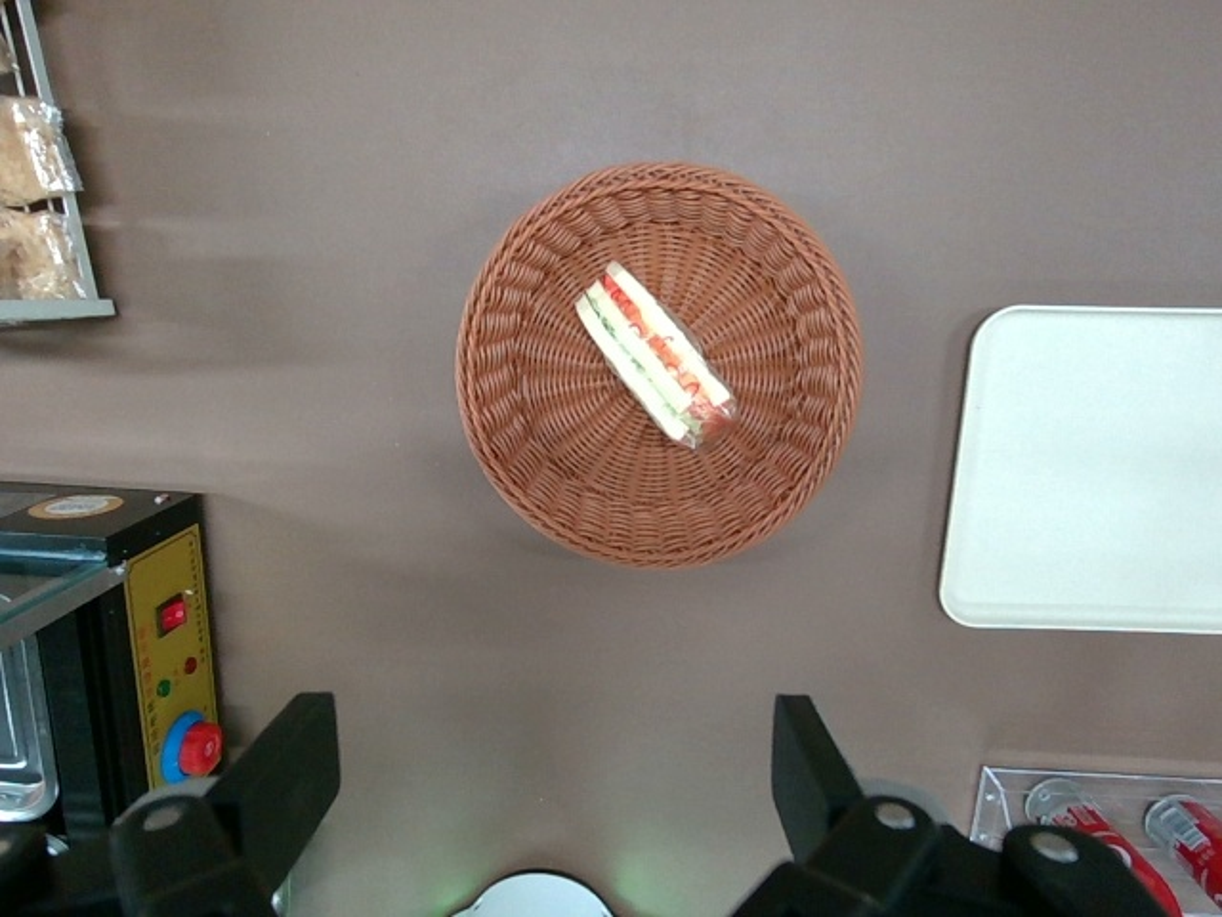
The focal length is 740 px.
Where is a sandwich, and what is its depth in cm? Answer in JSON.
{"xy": [655, 358], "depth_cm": 48.9}
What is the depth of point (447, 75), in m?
0.55
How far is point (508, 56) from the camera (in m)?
0.54
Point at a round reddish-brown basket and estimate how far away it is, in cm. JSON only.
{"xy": [535, 419], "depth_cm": 59.3}
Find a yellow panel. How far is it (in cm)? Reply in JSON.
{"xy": [144, 633], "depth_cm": 55.2}
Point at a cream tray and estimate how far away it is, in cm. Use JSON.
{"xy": [1100, 470], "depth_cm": 59.4}
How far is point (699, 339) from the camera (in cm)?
56.0
